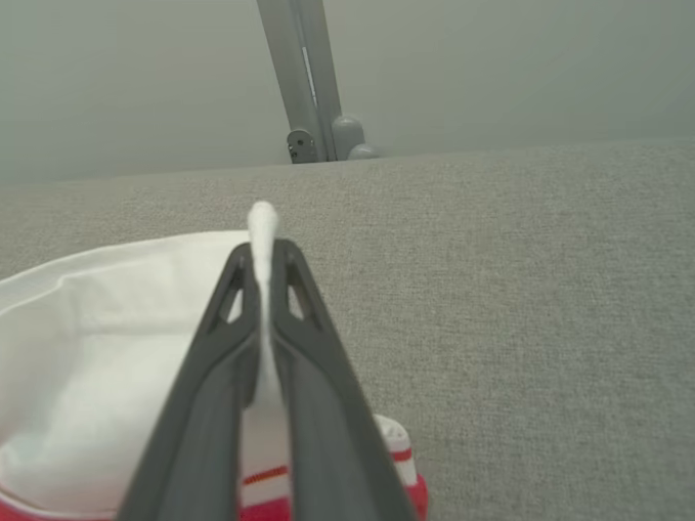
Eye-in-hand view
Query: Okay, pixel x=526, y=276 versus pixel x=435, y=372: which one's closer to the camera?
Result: pixel x=435, y=372
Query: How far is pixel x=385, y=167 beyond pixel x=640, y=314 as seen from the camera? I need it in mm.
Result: 124 millimetres
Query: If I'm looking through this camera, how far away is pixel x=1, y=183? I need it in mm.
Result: 815 millimetres
